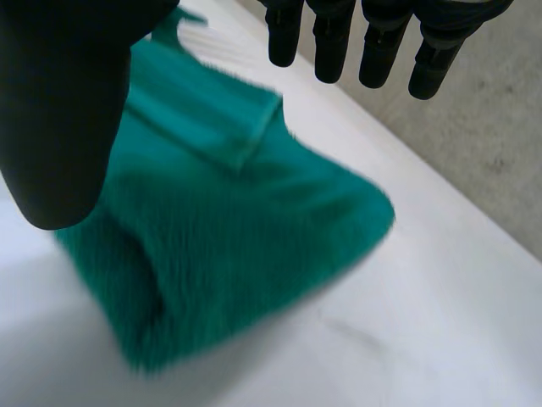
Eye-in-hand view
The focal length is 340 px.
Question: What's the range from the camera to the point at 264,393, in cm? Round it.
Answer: Estimated at 14 centimeters.

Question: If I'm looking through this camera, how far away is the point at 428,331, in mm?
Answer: It's roughly 222 millimeters from the lens.

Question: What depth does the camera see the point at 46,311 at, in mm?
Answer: Somewhere near 119 millimeters.

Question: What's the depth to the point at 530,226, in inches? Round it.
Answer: The point at 530,226 sits about 21 inches away.

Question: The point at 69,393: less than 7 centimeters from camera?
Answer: no

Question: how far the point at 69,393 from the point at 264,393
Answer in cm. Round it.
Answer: Best guess: 7 centimeters.

